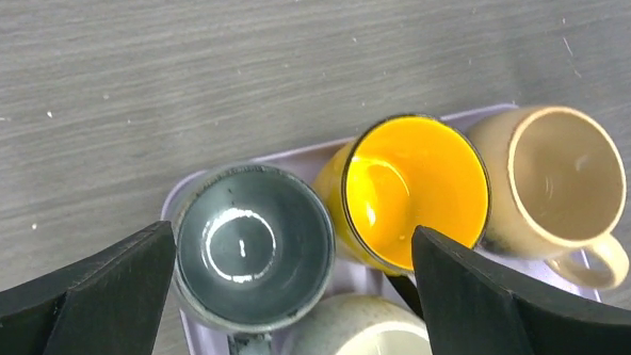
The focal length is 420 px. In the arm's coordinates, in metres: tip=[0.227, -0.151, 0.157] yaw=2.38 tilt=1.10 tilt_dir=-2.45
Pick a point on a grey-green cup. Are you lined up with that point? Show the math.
Grey-green cup: at (253, 243)
Where the gripper would land if lowered straight down: (247, 249)
Gap right in the picture ~ 0.003 m
Gap up in the picture ~ 0.004 m
Picture right, in the arm's axes = (cos(yaw), sin(yaw)) = (cos(2.38), sin(2.38)) = (-0.724, 0.690)
Picture up, in the arm's axes = (-sin(yaw), cos(yaw)) = (-0.690, -0.724)
Move = gap right * picture right + gap up * picture up = 0.003 * (-0.724, 0.690) + 0.004 * (-0.690, -0.724) = (-0.005, -0.001) m
Goal = tip + move = (0.227, -0.151) + (-0.005, -0.001) = (0.222, -0.152) m
Distance to move = sqrt((-0.005)**2 + (-0.001)**2) = 0.005 m
Lined up (within 0.02 m)? 0.005 < 0.02, so yes
